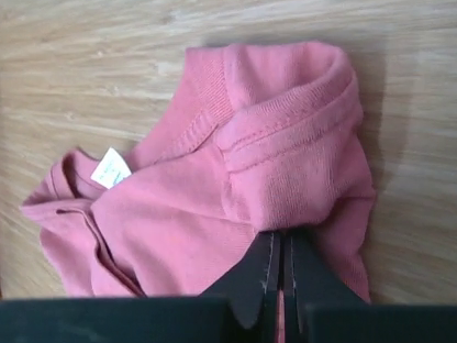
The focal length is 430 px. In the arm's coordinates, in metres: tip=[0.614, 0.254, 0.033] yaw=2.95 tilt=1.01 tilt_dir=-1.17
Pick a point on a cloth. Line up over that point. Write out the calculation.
Cloth: pixel (254, 151)
Going straight down, the gripper lands at: (300, 231)
Offset right in the picture ≈ 0.000 m
Offset up in the picture ≈ 0.030 m
Picture right, in the arm's axes = (cos(yaw), sin(yaw)) = (cos(2.95), sin(2.95)) = (-0.982, 0.190)
Picture up, in the arm's axes = (-sin(yaw), cos(yaw)) = (-0.190, -0.982)
Move = offset right · picture right + offset up · picture up = 0.000 · (-0.982, 0.190) + 0.030 · (-0.190, -0.982) = (-0.006, -0.029) m
New position = tip + move = (0.614, 0.254) + (-0.006, -0.029) = (0.608, 0.225) m
Distance to move = √((-0.006)² + (-0.029)²) = 0.030 m
Lined up before the move (within 0.02 m)? 0.030 ≥ 0.02, so no
